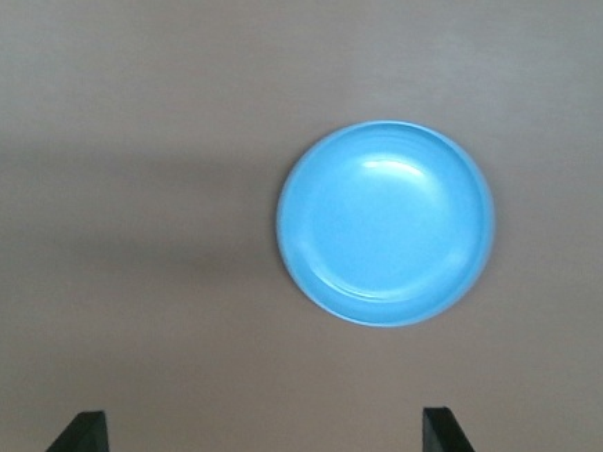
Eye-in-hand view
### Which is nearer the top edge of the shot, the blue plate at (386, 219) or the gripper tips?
the blue plate at (386, 219)

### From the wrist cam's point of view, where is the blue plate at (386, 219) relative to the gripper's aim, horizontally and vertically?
96 mm right; 21 mm up

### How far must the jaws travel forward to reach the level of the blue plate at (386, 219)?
358 mm

